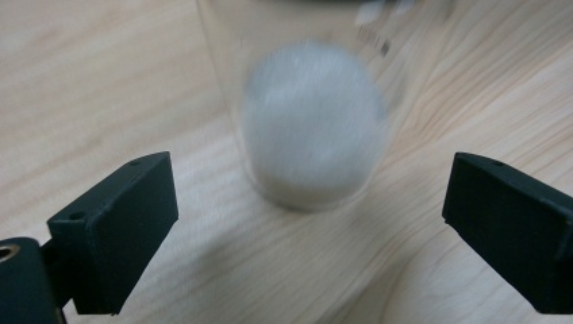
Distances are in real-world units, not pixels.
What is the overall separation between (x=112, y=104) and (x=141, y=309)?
0.441 ft

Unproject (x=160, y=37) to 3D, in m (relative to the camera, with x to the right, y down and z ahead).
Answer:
(-0.100, -0.099, 0.231)

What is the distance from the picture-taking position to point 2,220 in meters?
0.159

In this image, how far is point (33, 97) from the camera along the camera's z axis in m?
0.201

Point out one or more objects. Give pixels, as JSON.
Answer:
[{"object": "jar", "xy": [307, 115]}]

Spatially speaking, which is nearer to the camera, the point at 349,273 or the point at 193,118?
the point at 349,273

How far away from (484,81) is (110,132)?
0.254 m

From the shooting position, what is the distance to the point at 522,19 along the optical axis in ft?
0.765

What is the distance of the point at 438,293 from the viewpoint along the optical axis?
5.58 inches

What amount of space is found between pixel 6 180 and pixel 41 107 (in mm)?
55

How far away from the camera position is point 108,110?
0.197 metres

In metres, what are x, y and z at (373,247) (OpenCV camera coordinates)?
(0.045, 0.044, 0.151)

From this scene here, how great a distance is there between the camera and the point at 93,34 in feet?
0.762

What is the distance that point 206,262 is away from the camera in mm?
148

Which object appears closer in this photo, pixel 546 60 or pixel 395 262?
pixel 395 262

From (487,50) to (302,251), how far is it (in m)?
0.202

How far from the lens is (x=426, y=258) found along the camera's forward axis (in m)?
0.149
